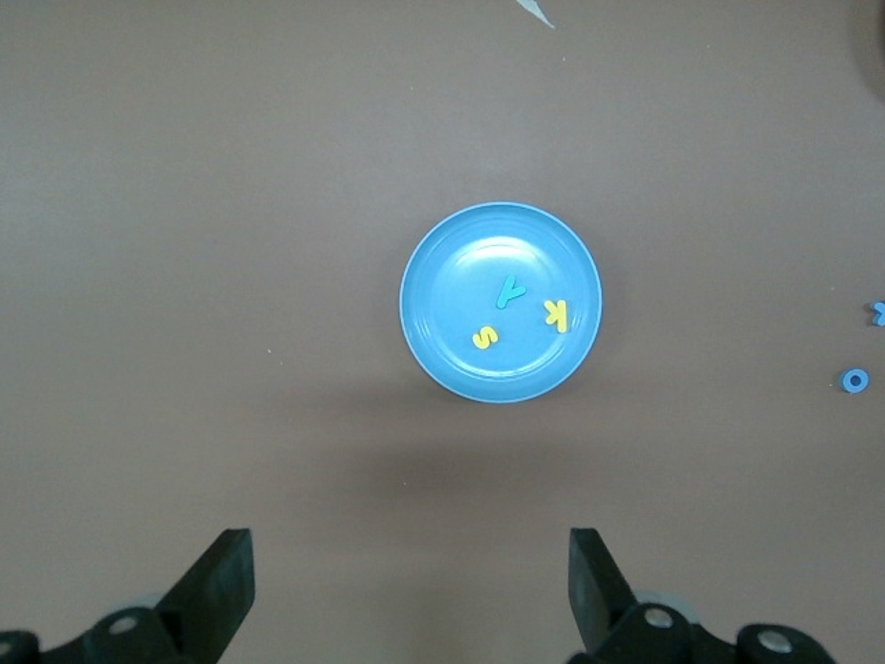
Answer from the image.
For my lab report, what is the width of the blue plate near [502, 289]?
19.7 cm.
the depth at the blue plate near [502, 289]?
54.0 cm.
